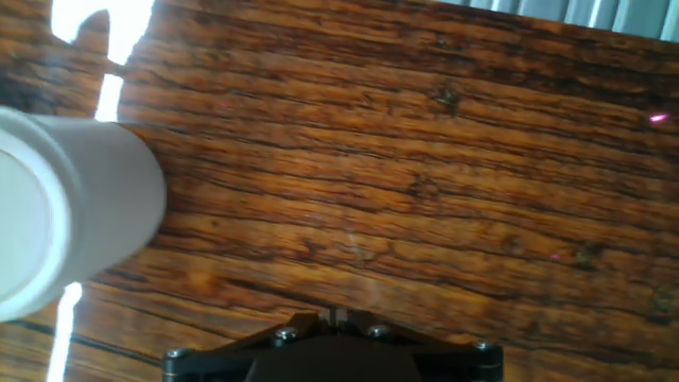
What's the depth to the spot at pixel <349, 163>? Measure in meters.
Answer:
0.412 meters
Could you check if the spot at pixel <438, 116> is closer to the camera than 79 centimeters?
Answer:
yes
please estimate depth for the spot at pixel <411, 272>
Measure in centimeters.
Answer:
41.7 centimeters
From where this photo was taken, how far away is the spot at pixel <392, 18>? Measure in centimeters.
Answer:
40.0 centimeters
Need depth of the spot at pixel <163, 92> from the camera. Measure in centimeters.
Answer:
41.7 centimeters
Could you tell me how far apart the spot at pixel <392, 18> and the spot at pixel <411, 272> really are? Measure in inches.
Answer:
8.5 inches
